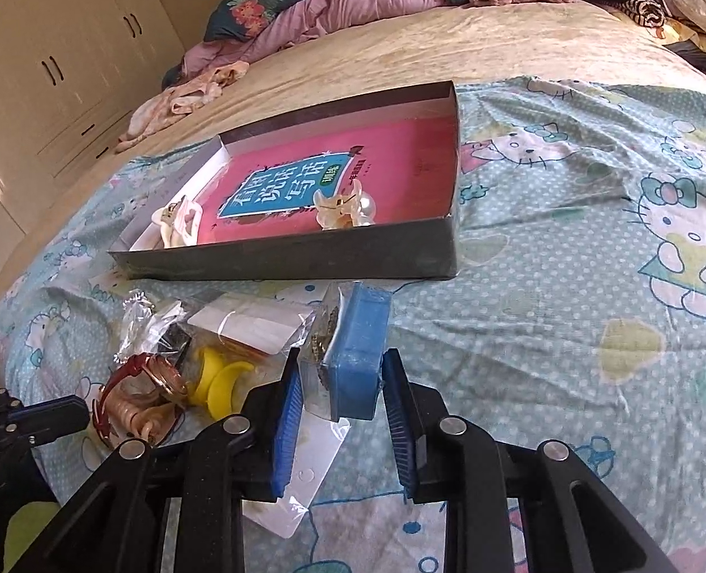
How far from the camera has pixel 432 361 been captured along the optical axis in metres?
0.157

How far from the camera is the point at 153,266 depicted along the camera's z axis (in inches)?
9.95

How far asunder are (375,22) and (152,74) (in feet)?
6.579

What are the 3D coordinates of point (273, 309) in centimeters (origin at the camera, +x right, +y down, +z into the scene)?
(-4.3, 1.3, 18.8)

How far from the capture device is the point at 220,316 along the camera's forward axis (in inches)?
7.32

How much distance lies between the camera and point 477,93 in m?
0.341

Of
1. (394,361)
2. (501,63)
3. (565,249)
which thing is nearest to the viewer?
(394,361)

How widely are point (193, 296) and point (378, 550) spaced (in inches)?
8.24

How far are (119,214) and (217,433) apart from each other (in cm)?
51.6

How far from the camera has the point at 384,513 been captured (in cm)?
12.1

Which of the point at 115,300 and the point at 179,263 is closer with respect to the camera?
the point at 179,263

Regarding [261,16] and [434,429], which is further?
[261,16]

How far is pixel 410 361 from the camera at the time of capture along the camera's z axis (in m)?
0.162

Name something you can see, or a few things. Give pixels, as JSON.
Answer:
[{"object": "clear bag", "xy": [355, 354]}, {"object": "wardrobe", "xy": [7, 72]}]

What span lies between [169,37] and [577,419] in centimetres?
330.1

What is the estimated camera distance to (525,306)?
15.5 cm

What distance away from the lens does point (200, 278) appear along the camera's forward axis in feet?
0.812

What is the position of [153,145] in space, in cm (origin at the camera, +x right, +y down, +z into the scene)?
(-51.9, -36.5, 74.2)
